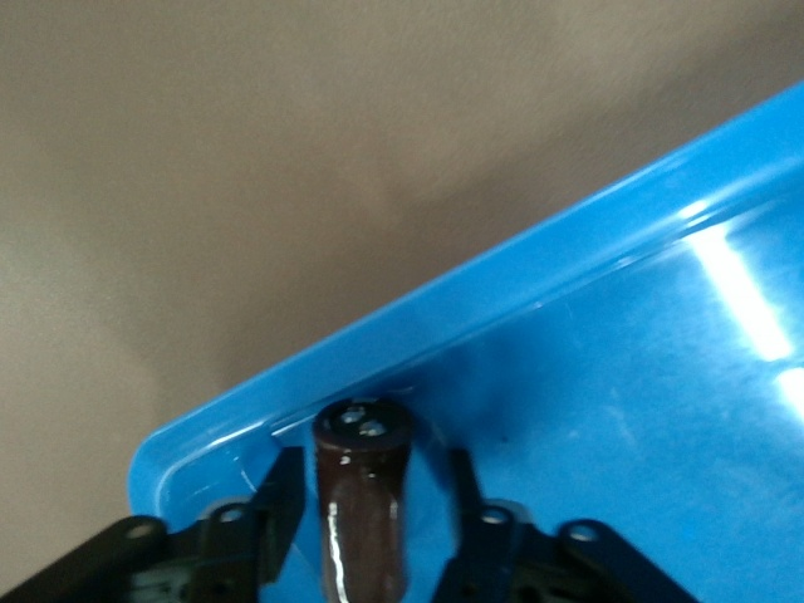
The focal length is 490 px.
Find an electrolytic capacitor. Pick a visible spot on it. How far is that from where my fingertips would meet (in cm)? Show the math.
Where the fingertips would meet: pixel (375, 490), depth ≈ 16.4 cm
Electrolytic capacitor: pixel (362, 504), depth ≈ 13.1 cm
Ahead = object depth − fingertip depth = 13.1 − 16.4 = -3.3 cm
Right of the fingertips ≈ -0.1 cm
Down from the fingertips ≈ -0.9 cm
Distance = √(ahead² + right² + down²) = √((-3.3)² + (-0.1)² + (-0.9)²) = 3.4 cm
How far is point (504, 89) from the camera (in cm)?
12.1
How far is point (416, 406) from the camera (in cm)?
15.0
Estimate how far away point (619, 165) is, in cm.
12.0
